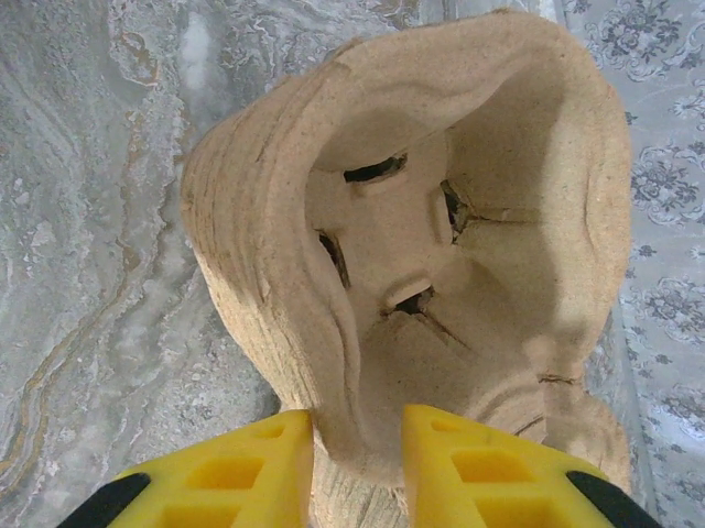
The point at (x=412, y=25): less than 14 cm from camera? No.
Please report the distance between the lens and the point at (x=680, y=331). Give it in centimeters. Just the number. 38.1
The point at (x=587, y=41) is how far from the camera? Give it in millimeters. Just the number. 329
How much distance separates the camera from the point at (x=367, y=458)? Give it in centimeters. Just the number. 9.5
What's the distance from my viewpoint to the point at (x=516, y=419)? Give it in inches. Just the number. 5.1
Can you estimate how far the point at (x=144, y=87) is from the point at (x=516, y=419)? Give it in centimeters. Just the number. 19.7
